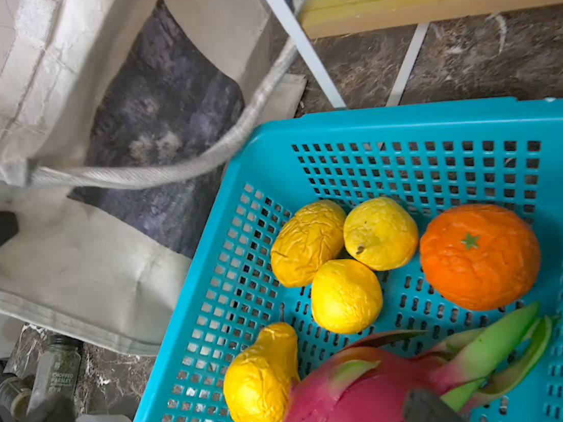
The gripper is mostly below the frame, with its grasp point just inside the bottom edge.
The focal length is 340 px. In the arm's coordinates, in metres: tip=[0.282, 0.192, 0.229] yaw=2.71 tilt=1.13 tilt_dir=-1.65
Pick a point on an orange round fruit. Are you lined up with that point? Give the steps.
Orange round fruit: at (479, 256)
Going straight down, the gripper lands at: (380, 420)
Error right in the image: about 0.071 m
Error up in the image: about 0.081 m
Image right, in the arm's axes = (cos(yaw), sin(yaw)) = (cos(2.71), sin(2.71)) = (-0.908, 0.418)
Image up, in the arm's axes = (-sin(yaw), cos(yaw)) = (-0.418, -0.908)
Move = error right * image right + error up * image up = 0.071 * (-0.908, 0.418) + 0.081 * (-0.418, -0.908) = (-0.098, -0.044) m
Target = tip + move = (0.282, 0.192) + (-0.098, -0.044) = (0.184, 0.148) m
Distance to move = sqrt((-0.098)^2 + (-0.044)^2) = 0.107 m
Lined up (within 0.02 m)? 0.107 >= 0.02, so no
